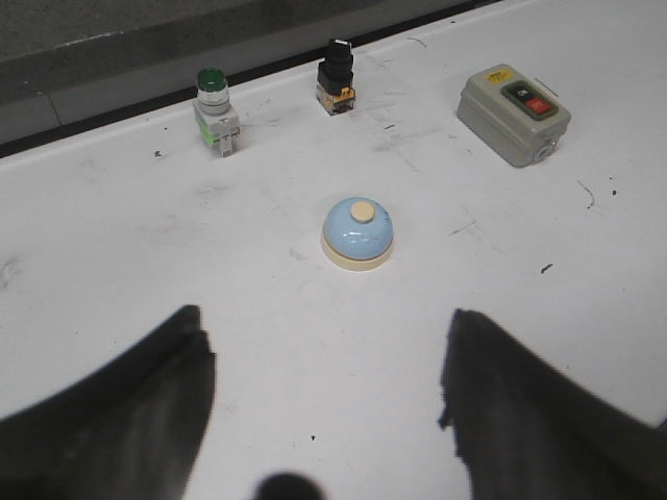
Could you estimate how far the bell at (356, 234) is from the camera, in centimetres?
41.0 centimetres
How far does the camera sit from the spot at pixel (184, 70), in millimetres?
519 millimetres
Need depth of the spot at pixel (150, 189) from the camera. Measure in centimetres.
46.3 centimetres
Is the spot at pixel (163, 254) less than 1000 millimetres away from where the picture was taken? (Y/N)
Y
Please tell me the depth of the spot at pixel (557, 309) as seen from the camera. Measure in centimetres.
42.2 centimetres
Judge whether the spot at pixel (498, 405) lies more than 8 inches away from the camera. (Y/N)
N
